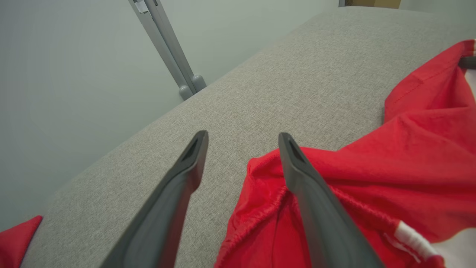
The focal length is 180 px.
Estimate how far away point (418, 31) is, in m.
0.29
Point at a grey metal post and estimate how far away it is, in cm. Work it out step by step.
Pixel: (169, 48)
Edges: (156, 50), (177, 38)
Apparent size = sqrt((177 - 156)^2 + (50 - 38)^2) = 24 px
Real size: about 6.7 cm
Depth = focal length * real size / apparent size = 180 * 6.7 / 24 = 50.2 cm
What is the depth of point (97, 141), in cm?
45.3
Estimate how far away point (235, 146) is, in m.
0.21
